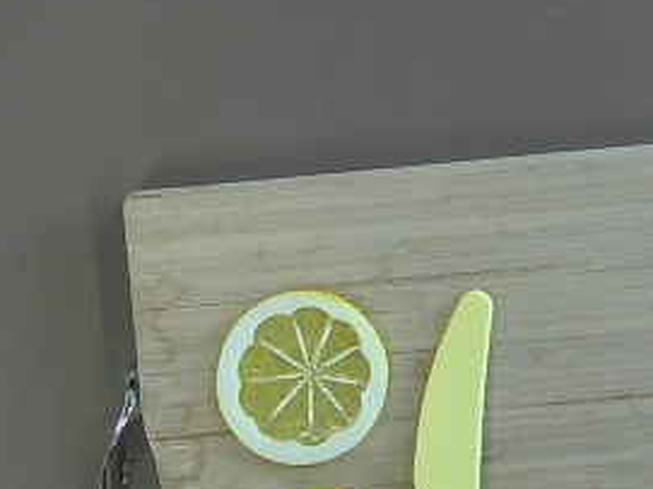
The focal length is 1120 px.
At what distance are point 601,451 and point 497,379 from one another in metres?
0.043

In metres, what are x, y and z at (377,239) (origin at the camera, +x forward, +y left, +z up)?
(0.385, -0.017, 0.002)

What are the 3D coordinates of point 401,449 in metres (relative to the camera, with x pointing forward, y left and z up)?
(0.390, -0.025, -0.069)

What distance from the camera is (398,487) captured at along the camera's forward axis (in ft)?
1.283

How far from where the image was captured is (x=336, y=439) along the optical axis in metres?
0.385

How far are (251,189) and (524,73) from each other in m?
0.106

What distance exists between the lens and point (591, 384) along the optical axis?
0.392 meters

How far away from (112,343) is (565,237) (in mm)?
161

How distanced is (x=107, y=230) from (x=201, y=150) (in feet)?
0.142

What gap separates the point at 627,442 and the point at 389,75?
0.494 ft

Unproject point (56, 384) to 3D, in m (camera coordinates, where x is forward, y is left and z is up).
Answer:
(0.395, 0.094, -0.049)

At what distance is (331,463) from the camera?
0.389m

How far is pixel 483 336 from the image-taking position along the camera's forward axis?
38.6cm

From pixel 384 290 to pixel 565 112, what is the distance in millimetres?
91

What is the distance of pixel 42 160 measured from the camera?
1.280 feet

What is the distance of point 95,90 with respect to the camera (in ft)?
1.278

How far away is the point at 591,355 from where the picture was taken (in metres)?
0.392

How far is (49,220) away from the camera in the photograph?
1.285 ft
